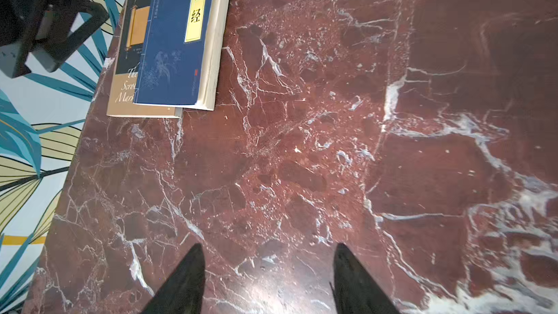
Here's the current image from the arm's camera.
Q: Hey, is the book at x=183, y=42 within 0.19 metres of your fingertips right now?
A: No
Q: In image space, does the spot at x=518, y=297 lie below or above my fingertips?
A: Below
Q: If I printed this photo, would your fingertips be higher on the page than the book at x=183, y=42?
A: No
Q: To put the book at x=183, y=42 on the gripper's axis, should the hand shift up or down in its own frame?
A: Up
